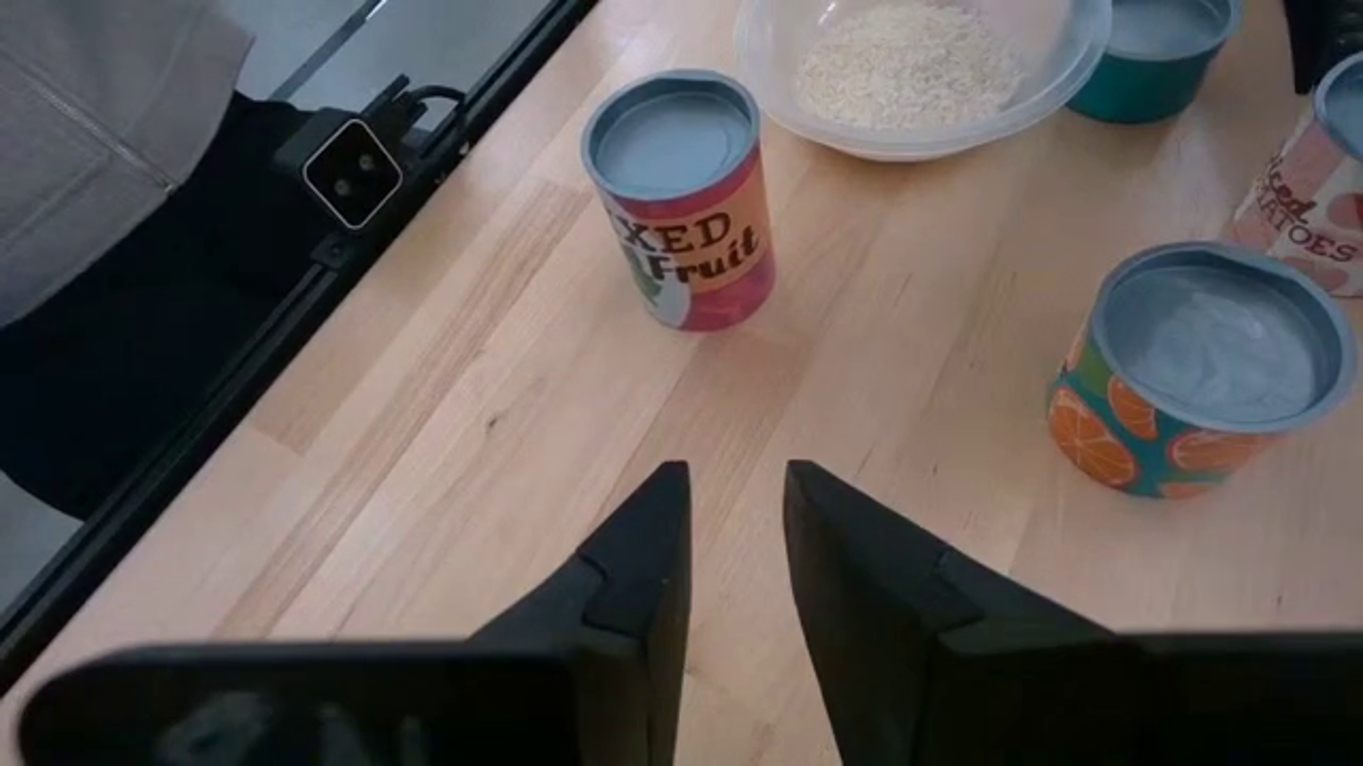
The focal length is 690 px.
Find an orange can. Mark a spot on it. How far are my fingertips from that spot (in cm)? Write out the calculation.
Where the fingertips would meet: at (747, 497), depth ≈ 10.9 cm
Orange can: at (1204, 373), depth ≈ 19.8 cm
Ahead = object depth - fingertip depth = 19.8 - 10.9 = 8.9 cm
Right of the fingertips ≈ 14.1 cm
Down from the fingertips ≈ -2.0 cm
Total distance = √(ahead² + right² + down²) = √(8.9² + 14.1² + (-2.0)²) = 16.8 cm
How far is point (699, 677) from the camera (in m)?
0.23
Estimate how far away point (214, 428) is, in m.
0.33
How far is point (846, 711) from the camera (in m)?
0.08
